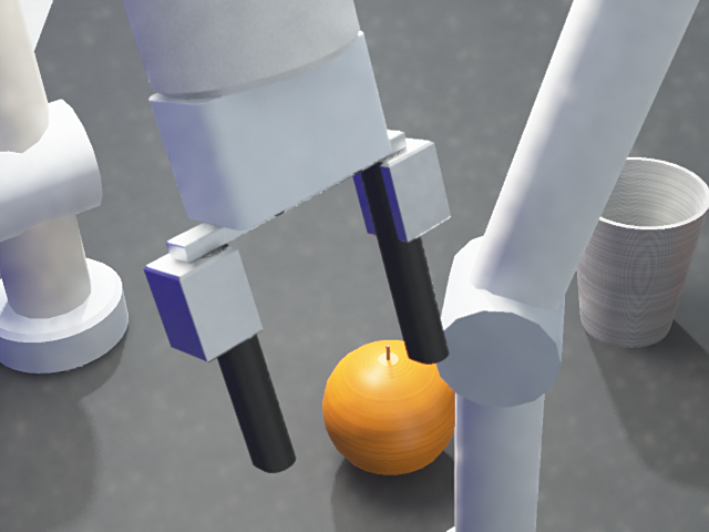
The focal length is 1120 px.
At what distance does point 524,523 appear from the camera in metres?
0.53

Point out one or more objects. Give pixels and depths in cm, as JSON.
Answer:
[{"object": "cup", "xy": [641, 258], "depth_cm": 70.4}]

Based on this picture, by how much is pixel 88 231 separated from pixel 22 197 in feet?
0.71

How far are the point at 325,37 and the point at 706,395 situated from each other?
47.8cm

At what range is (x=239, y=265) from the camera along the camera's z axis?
0.35 meters

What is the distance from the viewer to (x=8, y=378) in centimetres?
76.5

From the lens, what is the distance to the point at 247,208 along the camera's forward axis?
1.120ft

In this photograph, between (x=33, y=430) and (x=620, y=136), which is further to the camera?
(x=33, y=430)

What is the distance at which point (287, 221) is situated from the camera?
0.91 metres

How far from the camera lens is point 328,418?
0.65 m

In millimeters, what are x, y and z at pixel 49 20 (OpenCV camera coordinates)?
(-349, -281, 1279)

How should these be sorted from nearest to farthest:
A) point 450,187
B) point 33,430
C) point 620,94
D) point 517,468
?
point 620,94 → point 517,468 → point 33,430 → point 450,187

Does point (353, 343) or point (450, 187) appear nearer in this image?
point (353, 343)

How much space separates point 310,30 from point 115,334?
49.4 cm

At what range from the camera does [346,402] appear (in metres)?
0.64

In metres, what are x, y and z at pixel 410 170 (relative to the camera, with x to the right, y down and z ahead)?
(0.020, -0.034, 0.392)

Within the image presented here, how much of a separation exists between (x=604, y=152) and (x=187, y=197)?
152 mm

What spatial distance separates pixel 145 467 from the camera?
690mm
